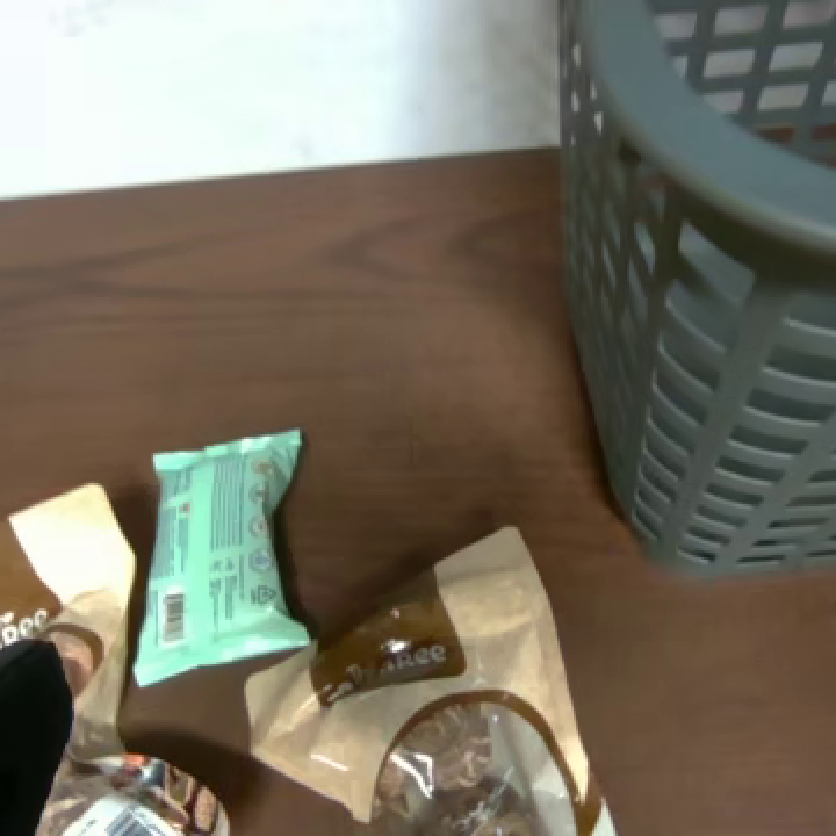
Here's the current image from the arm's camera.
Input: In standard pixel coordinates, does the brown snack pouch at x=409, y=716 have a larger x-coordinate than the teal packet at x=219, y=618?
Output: yes
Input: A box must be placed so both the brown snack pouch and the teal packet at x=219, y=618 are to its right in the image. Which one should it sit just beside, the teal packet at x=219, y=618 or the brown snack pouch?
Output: the teal packet
